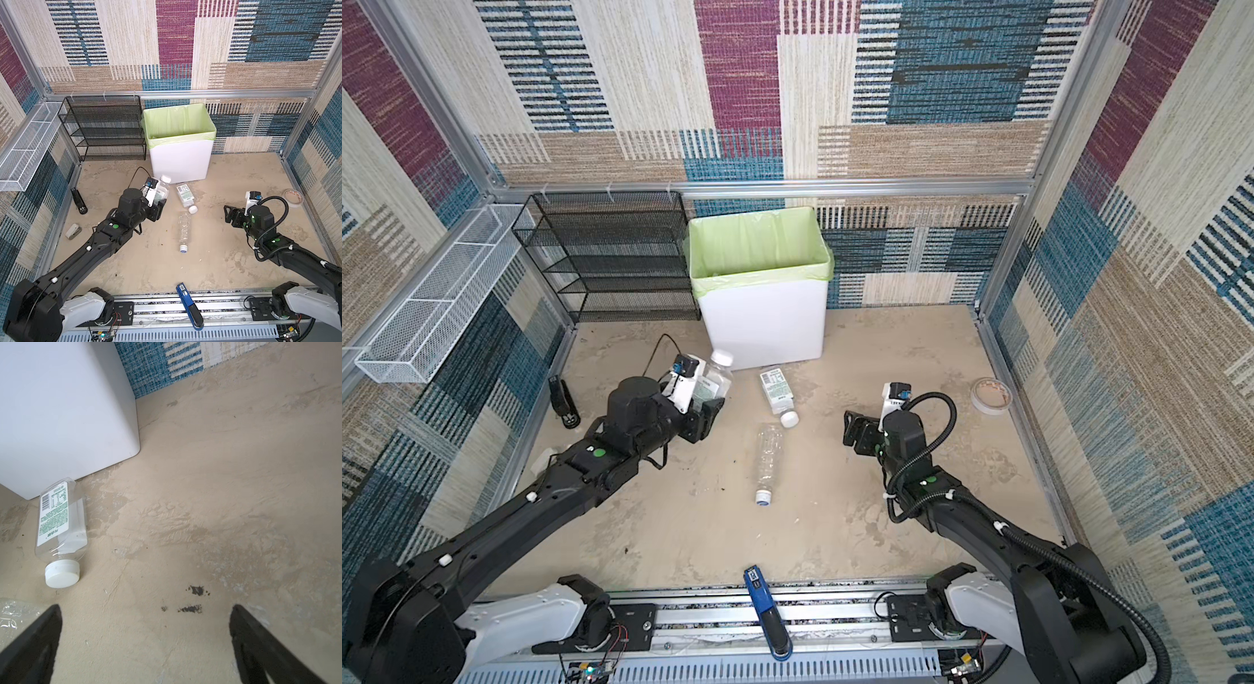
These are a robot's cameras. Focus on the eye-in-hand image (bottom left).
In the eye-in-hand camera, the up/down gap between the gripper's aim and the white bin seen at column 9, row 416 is 77 mm up.
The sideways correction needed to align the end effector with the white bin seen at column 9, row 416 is 187 mm left.
